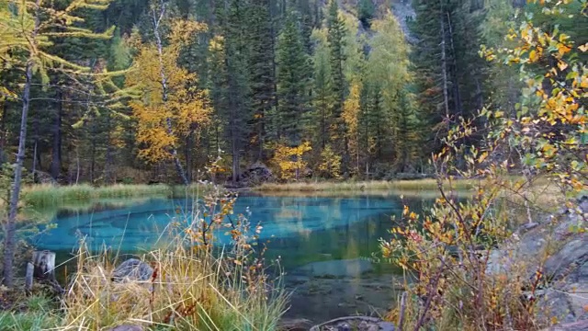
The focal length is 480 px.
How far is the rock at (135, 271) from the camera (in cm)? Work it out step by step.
Endpoints: (113, 271), (153, 271)
True size ≈ 38.2 cm
Apparent size = 153 - 113 = 40 px
Distance = focal length · true size / apparent size = 480 · 38.2 / 40 = 458.4 cm
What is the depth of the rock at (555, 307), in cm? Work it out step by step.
Endpoints: (536, 291), (575, 319)
True size ≈ 31.7 cm
Apparent size = √((575 - 536)² + (319 - 291)²) = 48 px
Distance = focal length · true size / apparent size = 480 · 31.7 / 48 = 317.0 cm
